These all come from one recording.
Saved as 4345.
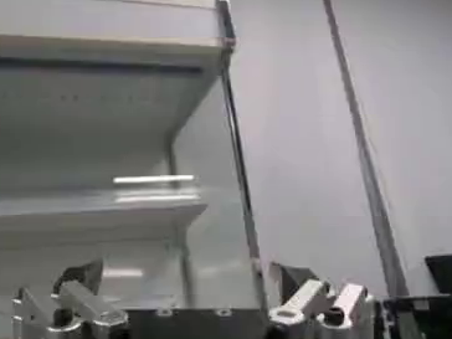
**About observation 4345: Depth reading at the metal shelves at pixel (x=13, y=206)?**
96 centimetres

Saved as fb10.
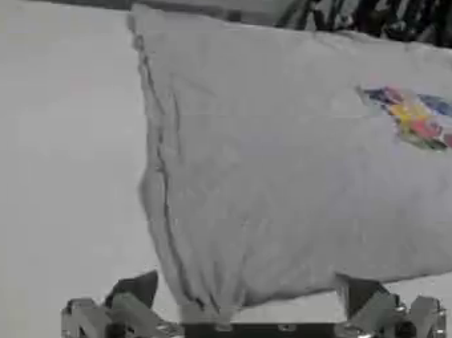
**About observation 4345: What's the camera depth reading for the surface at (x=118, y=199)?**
108 centimetres

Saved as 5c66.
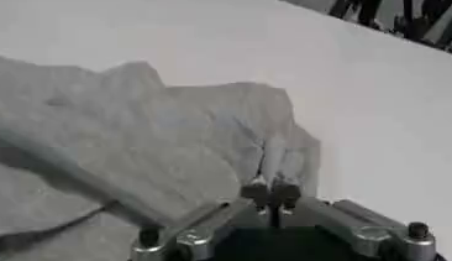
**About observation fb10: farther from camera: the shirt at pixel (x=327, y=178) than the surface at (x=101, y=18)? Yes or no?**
No

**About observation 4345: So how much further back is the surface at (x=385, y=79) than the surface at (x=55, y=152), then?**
97 centimetres

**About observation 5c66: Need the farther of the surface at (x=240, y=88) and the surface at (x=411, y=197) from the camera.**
The surface at (x=240, y=88)

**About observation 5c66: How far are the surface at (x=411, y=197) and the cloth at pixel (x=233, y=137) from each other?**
13 centimetres

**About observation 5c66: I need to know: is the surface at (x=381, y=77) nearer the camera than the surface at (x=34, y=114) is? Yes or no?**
No

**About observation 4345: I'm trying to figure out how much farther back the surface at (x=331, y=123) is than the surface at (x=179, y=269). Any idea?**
71 centimetres

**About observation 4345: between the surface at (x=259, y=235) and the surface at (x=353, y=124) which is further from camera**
The surface at (x=353, y=124)

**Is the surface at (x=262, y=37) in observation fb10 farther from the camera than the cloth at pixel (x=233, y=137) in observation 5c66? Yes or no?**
Yes

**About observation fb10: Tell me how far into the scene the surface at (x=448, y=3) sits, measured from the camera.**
147 centimetres

